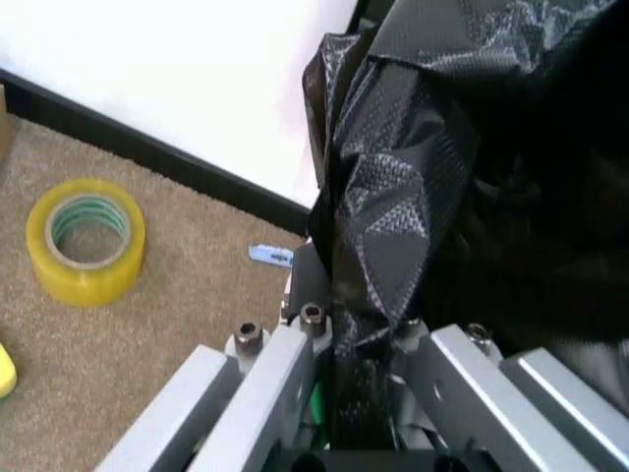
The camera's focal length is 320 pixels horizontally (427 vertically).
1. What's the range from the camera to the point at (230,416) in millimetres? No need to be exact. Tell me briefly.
Depth: 64 millimetres.
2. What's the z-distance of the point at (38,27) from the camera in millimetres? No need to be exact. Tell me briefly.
About 386 millimetres.
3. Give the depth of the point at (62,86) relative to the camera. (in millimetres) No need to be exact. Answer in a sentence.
It's about 433 millimetres away.
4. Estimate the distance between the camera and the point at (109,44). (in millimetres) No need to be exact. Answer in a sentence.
The depth is 398 millimetres.
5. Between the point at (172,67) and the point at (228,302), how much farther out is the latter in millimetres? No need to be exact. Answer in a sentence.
I'd say 67 millimetres.
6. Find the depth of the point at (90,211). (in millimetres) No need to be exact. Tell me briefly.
Close to 423 millimetres.
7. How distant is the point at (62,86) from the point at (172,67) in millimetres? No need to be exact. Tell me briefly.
161 millimetres
